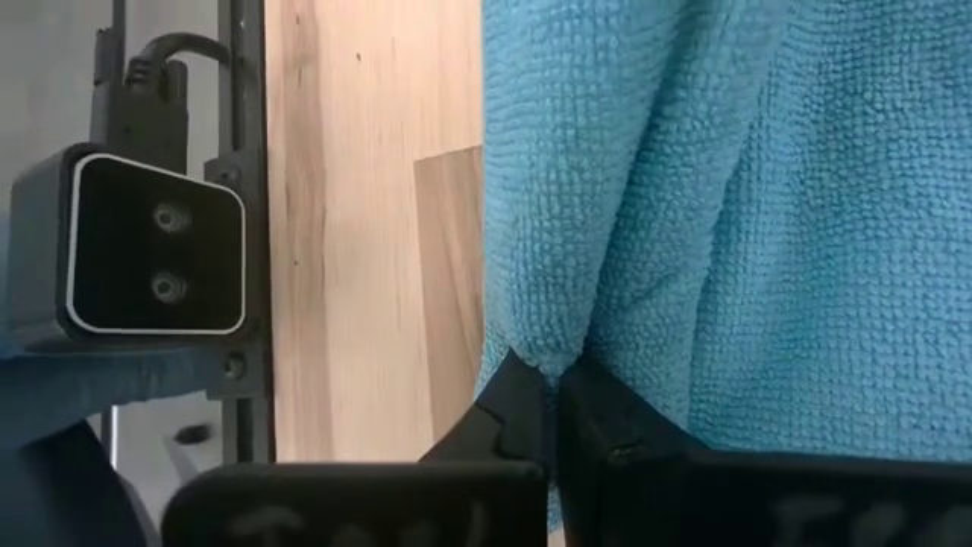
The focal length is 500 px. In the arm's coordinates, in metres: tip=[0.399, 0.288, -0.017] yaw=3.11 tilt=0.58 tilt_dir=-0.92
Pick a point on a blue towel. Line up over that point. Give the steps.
Blue towel: at (726, 152)
Spot straight below the gripper: (533, 359)
Gap right in the image ≈ 0.039 m
Gap up in the image ≈ 0.039 m
Image right, in the arm's axes = (cos(yaw), sin(yaw)) = (cos(3.11), sin(3.11)) = (-1.000, 0.032)
Image up, in the arm's axes = (-sin(yaw), cos(yaw)) = (-0.032, -1.000)
Move = gap right × image right + gap up × image up = 0.039 × (-1.000, 0.032) + 0.039 × (-0.032, -1.000) = (-0.040, -0.038) m
Target = tip + move = (0.399, 0.288) + (-0.040, -0.038) = (0.359, 0.250) m
Distance to move = √((-0.040)² + (-0.038)²) = 0.055 m
Lined up before the move (within 0.02 m)? 0.055 ≥ 0.02, so no
